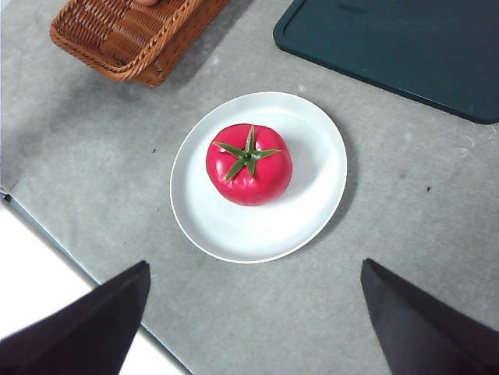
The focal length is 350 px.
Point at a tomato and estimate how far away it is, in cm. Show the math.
Location: (248, 159)
Opposite edges: (206, 164), (291, 164)
Size in pixels = 291 - 206 = 85 px
Actual size ~ 8.0 cm
Distance from the camera = focal length * actual size / size in pixels = 350 * 8.0 / 85 = 32.9 cm
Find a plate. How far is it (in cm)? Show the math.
Location: (236, 233)
Opposite edges: (193, 242), (324, 112)
Size in pixels = sqrt((324 - 193)**2 + (242 - 112)**2) = 185 px
Actual size ~ 18.6 cm
Distance from the camera = focal length * actual size / size in pixels = 350 * 18.6 / 185 = 35.2 cm
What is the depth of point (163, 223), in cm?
38.6
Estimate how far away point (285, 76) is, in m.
0.407
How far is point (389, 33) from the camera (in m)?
0.381
